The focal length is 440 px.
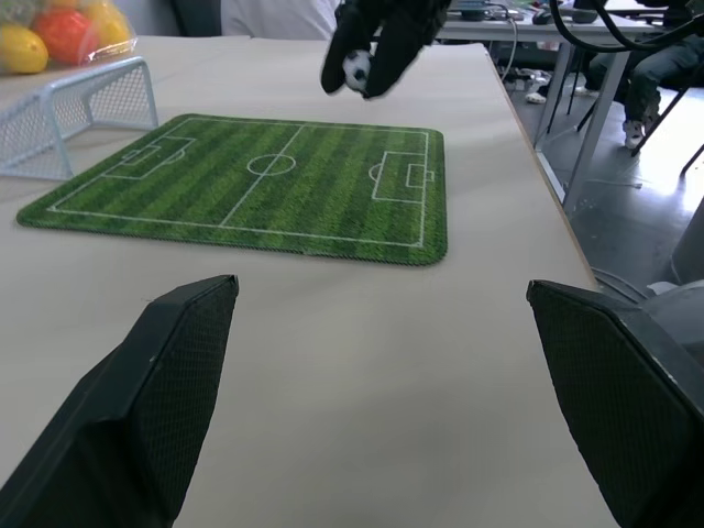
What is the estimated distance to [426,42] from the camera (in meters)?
0.249

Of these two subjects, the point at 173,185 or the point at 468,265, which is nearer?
the point at 468,265

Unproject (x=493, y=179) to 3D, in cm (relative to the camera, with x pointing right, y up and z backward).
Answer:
(9.4, 5.7, -28.8)

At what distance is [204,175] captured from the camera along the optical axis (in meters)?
0.282

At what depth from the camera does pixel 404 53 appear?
0.243 m

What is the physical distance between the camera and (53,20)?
1.801 ft

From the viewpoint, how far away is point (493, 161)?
31.4 centimetres

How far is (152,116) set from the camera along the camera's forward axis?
359mm

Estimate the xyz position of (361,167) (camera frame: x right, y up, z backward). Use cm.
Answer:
(0.6, 6.6, -29.4)

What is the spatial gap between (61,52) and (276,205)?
51.9 cm

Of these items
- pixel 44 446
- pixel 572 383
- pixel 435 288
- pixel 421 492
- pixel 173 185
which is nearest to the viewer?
pixel 44 446

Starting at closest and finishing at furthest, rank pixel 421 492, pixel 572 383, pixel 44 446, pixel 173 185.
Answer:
pixel 44 446, pixel 572 383, pixel 421 492, pixel 173 185

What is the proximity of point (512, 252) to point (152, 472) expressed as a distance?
7.71 inches

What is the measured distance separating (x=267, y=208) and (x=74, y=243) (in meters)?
0.101

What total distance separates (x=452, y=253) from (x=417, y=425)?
4.06 inches

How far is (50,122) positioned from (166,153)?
0.249 feet

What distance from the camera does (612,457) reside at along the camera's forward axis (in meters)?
0.069

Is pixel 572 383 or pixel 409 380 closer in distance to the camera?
pixel 572 383

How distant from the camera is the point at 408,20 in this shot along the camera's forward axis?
0.245m

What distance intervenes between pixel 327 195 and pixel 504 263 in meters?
0.110

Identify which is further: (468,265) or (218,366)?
(468,265)

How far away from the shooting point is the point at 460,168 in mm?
300

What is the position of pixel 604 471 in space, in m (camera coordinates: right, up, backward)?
(0.042, -0.034, -0.071)
